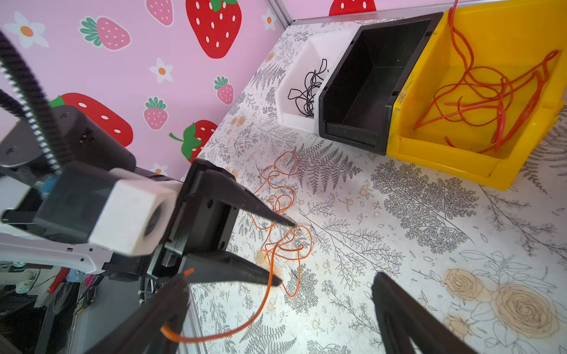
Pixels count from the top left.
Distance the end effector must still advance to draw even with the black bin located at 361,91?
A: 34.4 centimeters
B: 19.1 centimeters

A: 34.4 centimeters

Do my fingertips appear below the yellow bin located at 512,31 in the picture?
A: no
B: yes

B: yes

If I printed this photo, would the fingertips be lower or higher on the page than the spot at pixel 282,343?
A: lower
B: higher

B: higher

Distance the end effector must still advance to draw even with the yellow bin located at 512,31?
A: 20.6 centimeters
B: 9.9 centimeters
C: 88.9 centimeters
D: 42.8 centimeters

A: 20.6 centimeters

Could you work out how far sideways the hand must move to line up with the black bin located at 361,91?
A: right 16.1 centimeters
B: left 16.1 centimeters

A: right 16.1 centimeters

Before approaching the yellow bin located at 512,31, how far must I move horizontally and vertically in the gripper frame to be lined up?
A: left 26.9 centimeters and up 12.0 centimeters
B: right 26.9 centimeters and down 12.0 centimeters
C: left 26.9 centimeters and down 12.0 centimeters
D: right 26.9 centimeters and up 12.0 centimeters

D: right 26.9 centimeters and up 12.0 centimeters

